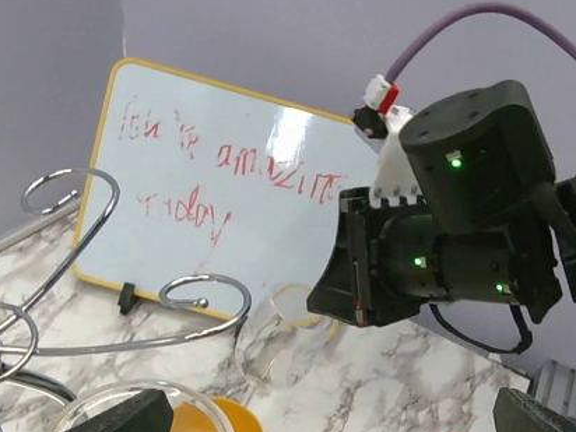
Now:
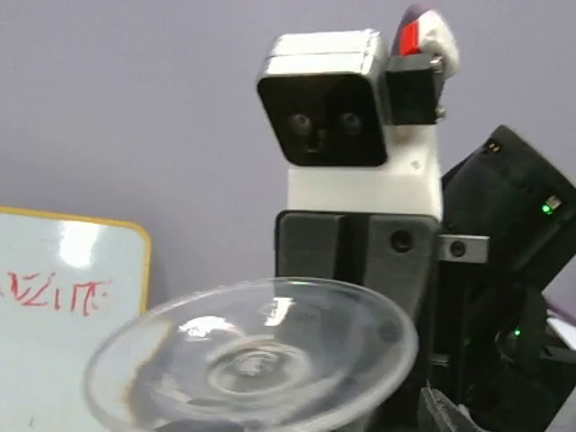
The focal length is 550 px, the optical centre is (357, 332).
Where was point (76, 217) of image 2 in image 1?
[327, 114]
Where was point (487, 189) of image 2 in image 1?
moved
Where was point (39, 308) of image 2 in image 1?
[286, 190]
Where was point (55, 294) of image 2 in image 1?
[300, 180]
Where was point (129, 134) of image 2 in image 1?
[387, 43]
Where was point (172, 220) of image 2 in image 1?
hidden
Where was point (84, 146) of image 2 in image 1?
[346, 50]
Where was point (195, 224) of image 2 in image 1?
hidden
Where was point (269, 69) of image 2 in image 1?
moved
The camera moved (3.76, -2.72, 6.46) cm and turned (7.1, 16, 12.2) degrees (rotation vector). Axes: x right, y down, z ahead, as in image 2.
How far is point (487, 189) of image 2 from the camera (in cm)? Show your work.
In image 1: it moved, so can't triangulate
Depth by eye ≈ 24.7 cm
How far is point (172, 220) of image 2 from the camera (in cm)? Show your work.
In image 1: hidden, so can't triangulate
Depth by eye ≈ 64.2 cm
